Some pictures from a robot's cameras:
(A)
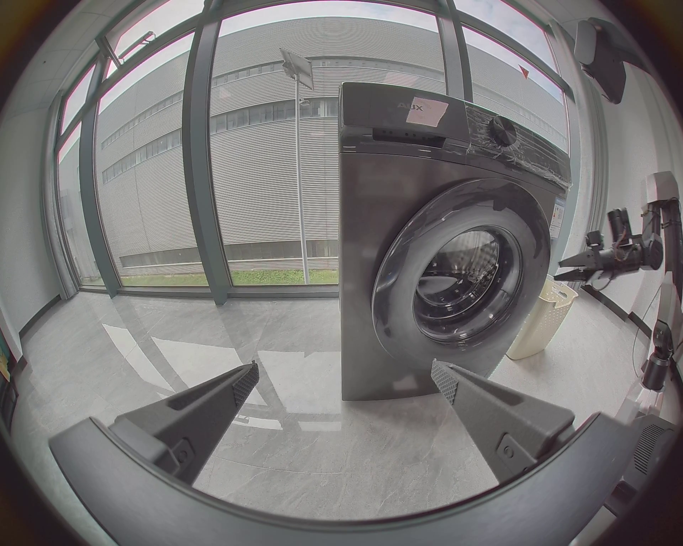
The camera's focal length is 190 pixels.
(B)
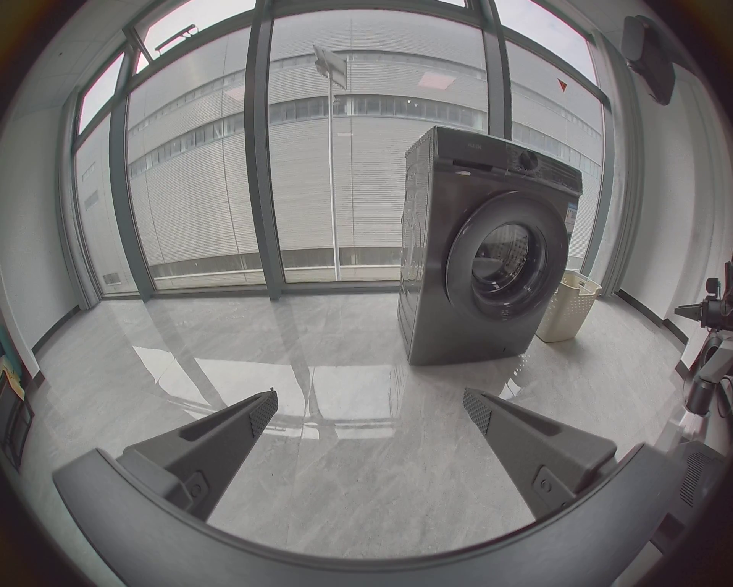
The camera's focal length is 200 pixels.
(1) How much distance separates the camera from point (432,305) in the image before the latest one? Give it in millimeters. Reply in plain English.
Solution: Relative to the camera, point (432,305) in the image before the latest one sits at a depth of 469 mm.
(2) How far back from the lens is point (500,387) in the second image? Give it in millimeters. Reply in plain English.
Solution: Seen from the camera, point (500,387) in the second image lies at a depth of 666 mm.
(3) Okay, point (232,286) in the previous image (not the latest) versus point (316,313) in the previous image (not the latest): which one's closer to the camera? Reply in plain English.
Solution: In the comparison between point (232,286) in the previous image (not the latest) and point (316,313) in the previous image (not the latest), the closer to the camera is point (316,313) in the previous image (not the latest).
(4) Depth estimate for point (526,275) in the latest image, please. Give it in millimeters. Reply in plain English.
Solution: The camera is separated from point (526,275) in the latest image by 627 mm.
